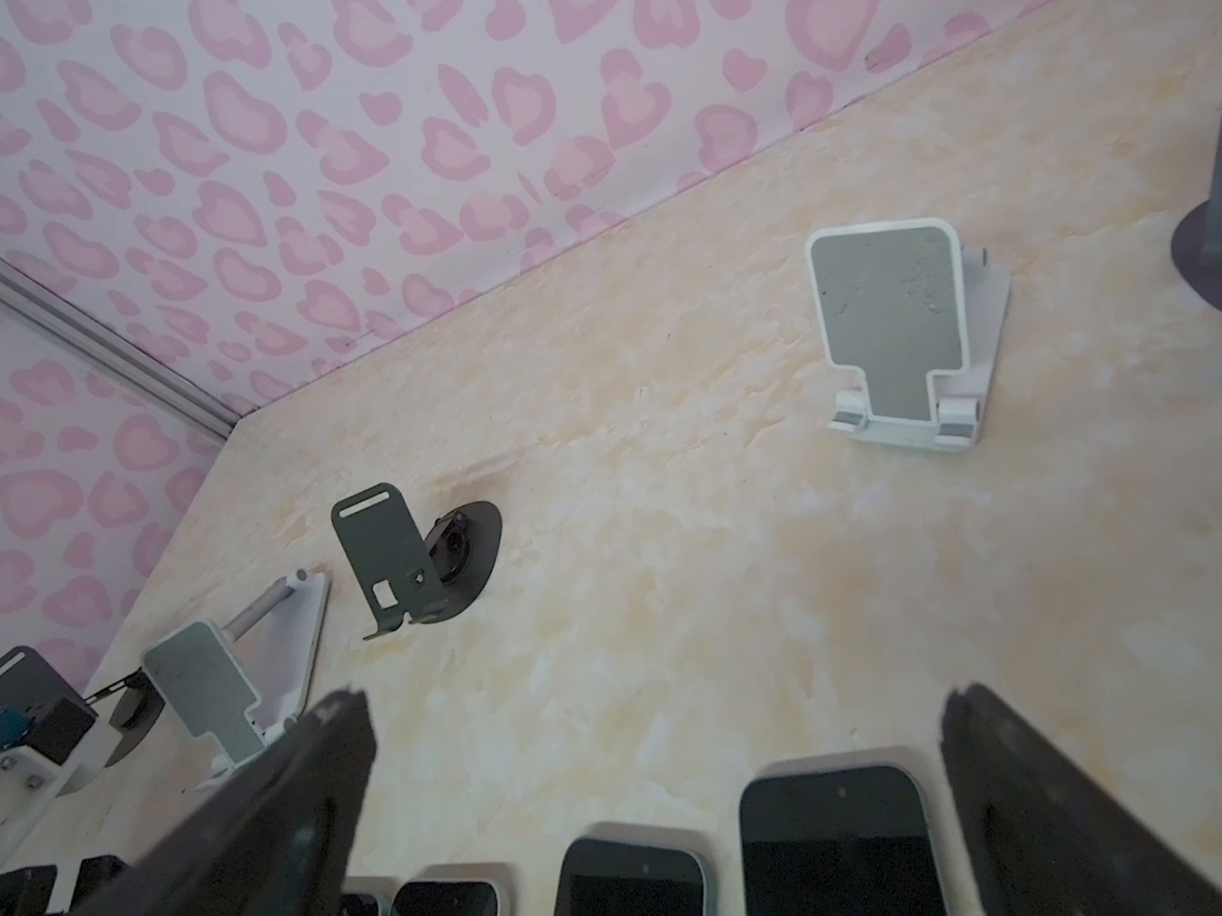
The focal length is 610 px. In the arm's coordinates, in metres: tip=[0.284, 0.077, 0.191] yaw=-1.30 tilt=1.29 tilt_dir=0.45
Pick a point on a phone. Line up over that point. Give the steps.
Phone: pixel (834, 831)
Going straight down, the gripper lands at: (917, 874)
Gap right in the image ≈ -0.025 m
Gap up in the image ≈ 0.013 m
Image right, in the arm's axes = (cos(yaw), sin(yaw)) = (cos(-1.30), sin(-1.30)) = (0.267, -0.964)
Image up, in the arm's axes = (-sin(yaw), cos(yaw)) = (0.964, 0.267)
Move = gap right · image right + gap up · image up = -0.025 · (0.267, -0.964) + 0.013 · (0.964, 0.267) = (0.006, 0.028) m
New position = tip + move = (0.284, 0.077) + (0.006, 0.028) = (0.290, 0.105) m
Length of the move = √(0.006² + 0.028²) = 0.029 m
Lined up to begin with (within 0.02 m)? 0.029 ≥ 0.02, so no
